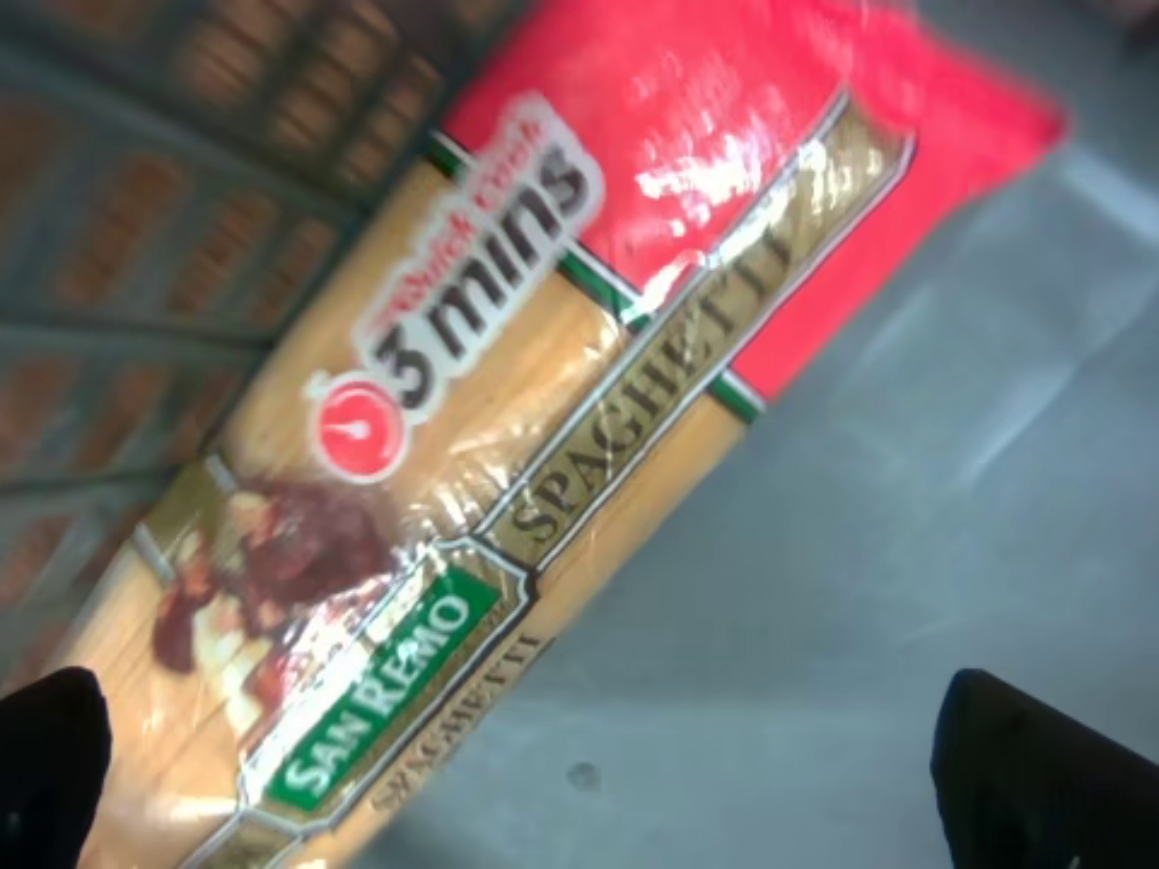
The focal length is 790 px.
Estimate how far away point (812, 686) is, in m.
0.173
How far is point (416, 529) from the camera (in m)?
0.149
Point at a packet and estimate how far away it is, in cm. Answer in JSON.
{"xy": [689, 177], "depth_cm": 13.7}
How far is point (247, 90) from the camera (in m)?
0.118
